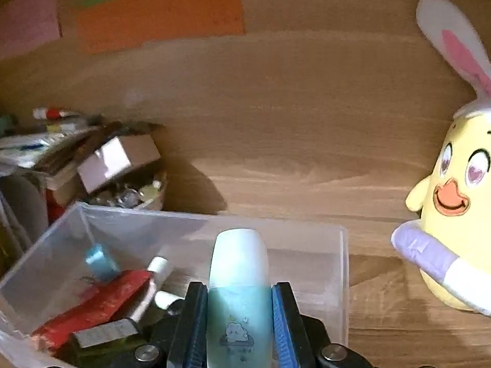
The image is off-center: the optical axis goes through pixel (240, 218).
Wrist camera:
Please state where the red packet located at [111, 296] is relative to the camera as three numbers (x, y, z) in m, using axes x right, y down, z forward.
(-0.112, 0.073, 0.264)
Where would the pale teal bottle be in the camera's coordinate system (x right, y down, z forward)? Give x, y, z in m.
(0.002, 0.032, 0.114)
